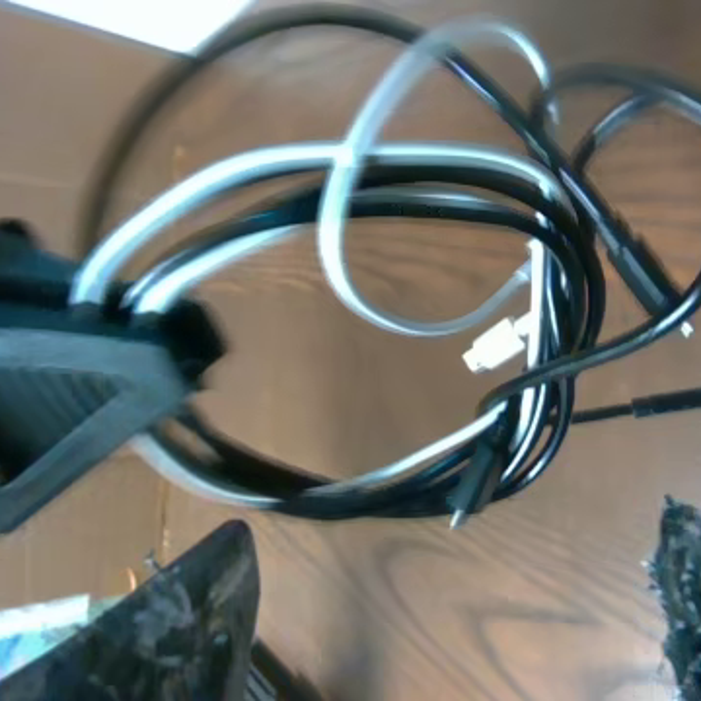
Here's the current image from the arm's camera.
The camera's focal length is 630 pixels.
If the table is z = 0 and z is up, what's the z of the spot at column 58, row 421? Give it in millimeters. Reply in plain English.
Its height is 258 mm.
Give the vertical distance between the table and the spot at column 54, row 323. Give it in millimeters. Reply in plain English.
Its height is 261 mm.
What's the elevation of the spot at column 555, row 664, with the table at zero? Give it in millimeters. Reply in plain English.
Its height is 0 mm.
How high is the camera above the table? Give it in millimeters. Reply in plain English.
It's 280 mm up.
